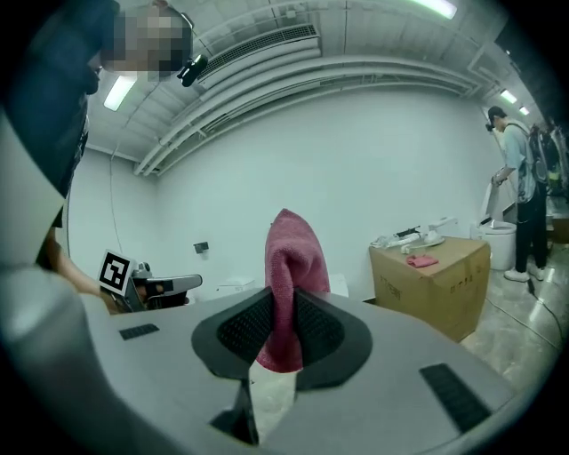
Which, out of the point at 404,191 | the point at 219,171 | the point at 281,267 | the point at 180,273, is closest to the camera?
the point at 281,267

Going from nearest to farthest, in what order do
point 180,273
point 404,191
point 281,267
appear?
1. point 281,267
2. point 404,191
3. point 180,273

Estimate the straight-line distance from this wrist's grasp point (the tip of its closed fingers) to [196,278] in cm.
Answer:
21.3

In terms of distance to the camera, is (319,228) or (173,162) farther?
(173,162)

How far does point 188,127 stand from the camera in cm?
134.7

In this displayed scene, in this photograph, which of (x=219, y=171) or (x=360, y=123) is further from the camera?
(x=219, y=171)

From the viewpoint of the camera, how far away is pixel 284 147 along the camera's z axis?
1378 millimetres

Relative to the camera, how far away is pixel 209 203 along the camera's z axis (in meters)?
1.635

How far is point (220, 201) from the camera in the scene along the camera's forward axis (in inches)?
62.57

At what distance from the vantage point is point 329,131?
4.102ft

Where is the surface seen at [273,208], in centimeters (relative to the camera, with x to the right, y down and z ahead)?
(-11.5, -15.6, 141.0)

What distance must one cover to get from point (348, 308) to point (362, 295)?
1521mm

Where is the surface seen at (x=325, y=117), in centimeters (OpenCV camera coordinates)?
(46.9, -119.0, 125.5)

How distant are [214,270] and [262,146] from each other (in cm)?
169.0

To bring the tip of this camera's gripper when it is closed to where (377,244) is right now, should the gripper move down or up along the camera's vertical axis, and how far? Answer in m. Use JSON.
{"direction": "down", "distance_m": 0.148}

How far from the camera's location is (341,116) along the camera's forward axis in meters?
1.209

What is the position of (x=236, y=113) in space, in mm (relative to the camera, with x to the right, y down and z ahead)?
(-614, -1428, 1409)

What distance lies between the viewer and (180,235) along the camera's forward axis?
71.03 inches

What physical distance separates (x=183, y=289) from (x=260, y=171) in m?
1.435

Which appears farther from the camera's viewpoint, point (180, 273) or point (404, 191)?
point (180, 273)

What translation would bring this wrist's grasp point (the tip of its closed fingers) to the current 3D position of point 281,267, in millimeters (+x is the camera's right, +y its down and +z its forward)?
(5, -18, -4)

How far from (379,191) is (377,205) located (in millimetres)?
143

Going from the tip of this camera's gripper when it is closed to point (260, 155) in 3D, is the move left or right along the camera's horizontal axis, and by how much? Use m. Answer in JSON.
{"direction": "left", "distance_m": 0.273}

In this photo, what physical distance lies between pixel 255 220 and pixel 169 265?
1958 millimetres

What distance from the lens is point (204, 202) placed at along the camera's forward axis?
1660mm

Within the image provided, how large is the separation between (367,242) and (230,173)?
1713 millimetres

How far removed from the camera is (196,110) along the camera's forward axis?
43.96 inches
